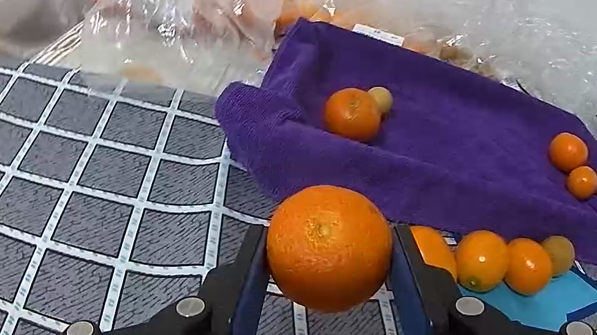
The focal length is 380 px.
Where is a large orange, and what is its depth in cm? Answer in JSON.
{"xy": [329, 240], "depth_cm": 9.9}
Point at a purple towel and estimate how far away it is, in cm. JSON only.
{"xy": [458, 160], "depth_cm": 28.7}
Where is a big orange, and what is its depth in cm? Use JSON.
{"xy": [530, 265], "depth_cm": 18.4}
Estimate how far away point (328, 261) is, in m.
0.10
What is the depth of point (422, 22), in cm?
42.7
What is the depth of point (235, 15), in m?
0.32
